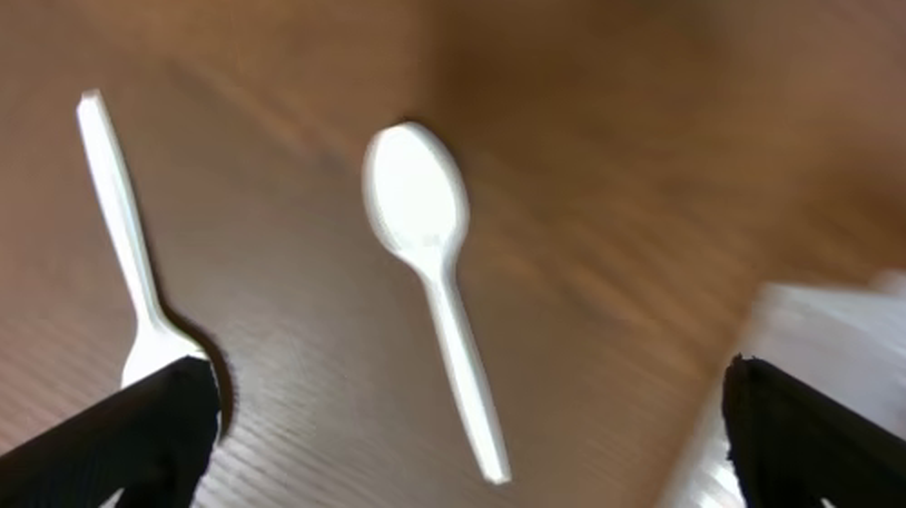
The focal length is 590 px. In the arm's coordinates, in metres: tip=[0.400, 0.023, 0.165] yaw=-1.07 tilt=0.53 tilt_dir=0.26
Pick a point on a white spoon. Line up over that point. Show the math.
White spoon: at (164, 343)
Going straight down, the gripper lands at: (409, 275)
Offset right in the image ~ -0.105 m
Offset up in the image ~ -0.030 m
Image right, in the arm's axes = (cos(yaw), sin(yaw)) = (cos(-1.07), sin(-1.07)) = (0.480, -0.877)
Image up, in the arm's axes = (-sin(yaw), cos(yaw)) = (0.877, 0.480)
Move = offset right * image right + offset up * image up = -0.105 * (0.480, -0.877) + (-0.030) * (0.877, 0.480) = (-0.077, 0.078) m
New position = tip + move = (0.400, 0.023) + (-0.077, 0.078) = (0.323, 0.101) m
Length of the move = sqrt((-0.077)**2 + 0.078**2) = 0.110 m
Already lined up (within 0.02 m)? 0.110 >= 0.02, so no
